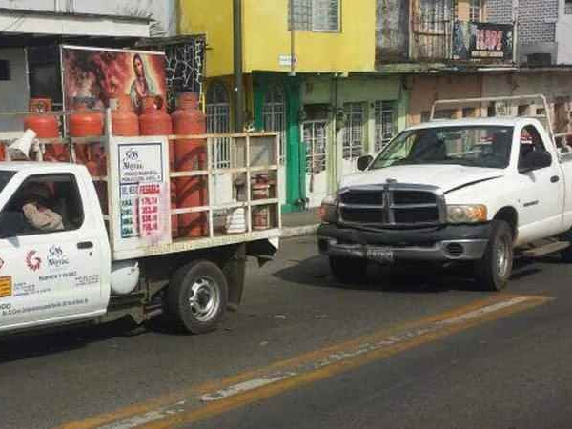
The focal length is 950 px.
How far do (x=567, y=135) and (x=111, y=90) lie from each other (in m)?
7.09

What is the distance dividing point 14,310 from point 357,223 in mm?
4802

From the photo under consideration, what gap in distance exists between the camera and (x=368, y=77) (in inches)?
940

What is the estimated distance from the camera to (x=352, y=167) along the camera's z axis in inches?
935

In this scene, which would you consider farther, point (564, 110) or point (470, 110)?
point (564, 110)

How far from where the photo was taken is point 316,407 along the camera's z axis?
6.15m

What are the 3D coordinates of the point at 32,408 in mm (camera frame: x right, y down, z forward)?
(-1653, 1267, 6175)

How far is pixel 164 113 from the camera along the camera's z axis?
342 inches

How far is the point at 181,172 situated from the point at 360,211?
3049 mm

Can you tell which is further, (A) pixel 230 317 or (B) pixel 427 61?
(B) pixel 427 61

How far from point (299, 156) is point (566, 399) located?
15.8 m

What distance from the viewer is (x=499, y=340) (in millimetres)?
8052

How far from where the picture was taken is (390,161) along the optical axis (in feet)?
39.5

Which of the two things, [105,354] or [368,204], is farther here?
[368,204]

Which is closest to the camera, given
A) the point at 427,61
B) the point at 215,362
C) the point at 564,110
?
the point at 215,362

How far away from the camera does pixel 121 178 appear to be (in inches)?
304

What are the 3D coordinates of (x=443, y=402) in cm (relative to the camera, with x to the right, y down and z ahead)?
(104, 124, 623)

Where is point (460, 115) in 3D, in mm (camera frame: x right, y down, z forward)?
(5047, -2847, 27312)

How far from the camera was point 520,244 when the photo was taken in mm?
11501

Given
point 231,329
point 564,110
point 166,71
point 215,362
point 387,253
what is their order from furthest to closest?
point 564,110 → point 166,71 → point 387,253 → point 231,329 → point 215,362

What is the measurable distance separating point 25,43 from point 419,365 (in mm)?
10485

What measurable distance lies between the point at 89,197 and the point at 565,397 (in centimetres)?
392

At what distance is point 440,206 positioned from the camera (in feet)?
33.6
